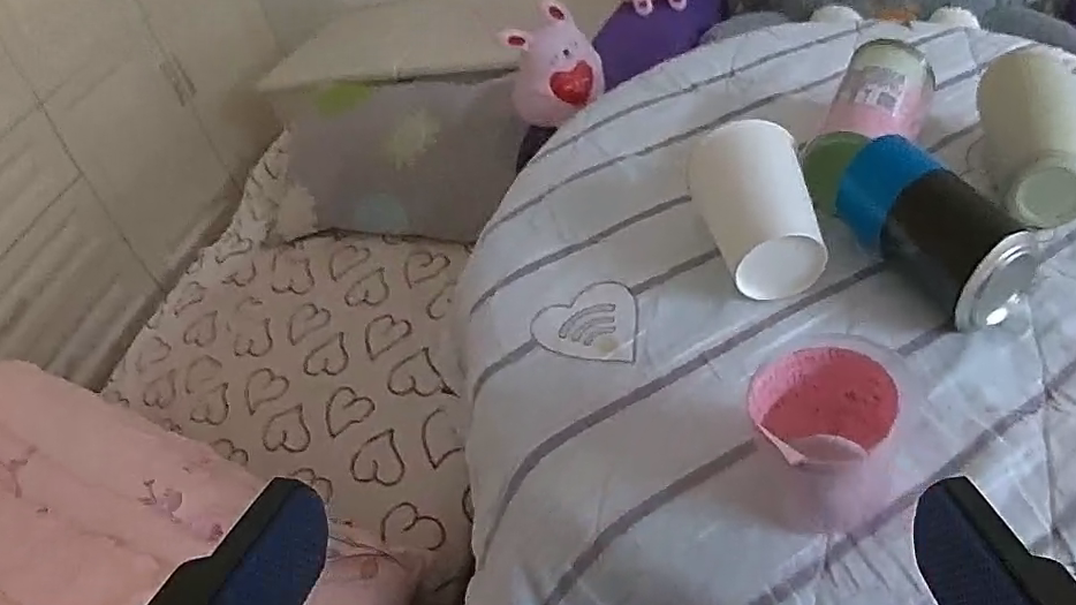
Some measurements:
Looking at the picture, what's the actual width of the white paper cup at <749, 189>?
Options: 0.259 m | 0.059 m | 0.097 m | 0.159 m
0.059 m
What's the depth to the pink cup at <819, 407>?
Options: 0.290 m | 1.157 m | 0.459 m | 0.729 m
0.290 m
Measure the white paper cup at <749, 189> to the pink cup at <819, 407>, straight line.
Options: 0.220 m | 0.141 m | 0.091 m
0.141 m
How far from the camera would you say the white paper cup at <749, 189> is?
Options: 0.558 m | 0.385 m
0.385 m
Can you estimate how long the white paper cup at <749, 189> is?
Options: 0.226 m | 0.105 m
0.105 m
